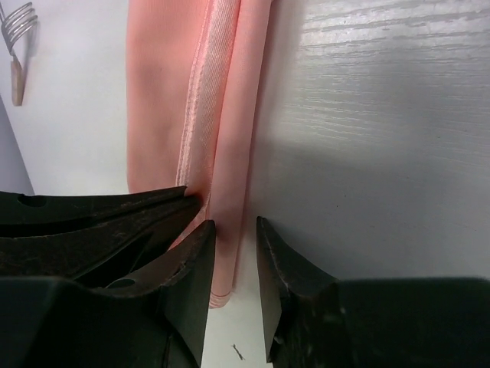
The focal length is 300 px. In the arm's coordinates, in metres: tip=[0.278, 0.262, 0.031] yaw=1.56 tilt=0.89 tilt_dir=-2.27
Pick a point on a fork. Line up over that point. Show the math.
Fork: at (23, 18)
Going straight down, the gripper lands at: (250, 218)
Offset right in the image ≈ -0.295 m
Offset up in the image ≈ 0.123 m
Image right, in the arm's axes = (cos(yaw), sin(yaw)) = (cos(1.56), sin(1.56)) = (0.011, 1.000)
Image up, in the arm's axes = (-sin(yaw), cos(yaw)) = (-1.000, 0.011)
Move = offset right * image right + offset up * image up = -0.295 * (0.011, 1.000) + 0.123 * (-1.000, 0.011) = (-0.126, -0.294) m
New position = tip + move = (0.278, 0.262) + (-0.126, -0.294) = (0.152, -0.032) m
Length of the move = sqrt((-0.126)^2 + (-0.294)^2) = 0.320 m
Already lined up (within 0.02 m)? 0.320 >= 0.02, so no
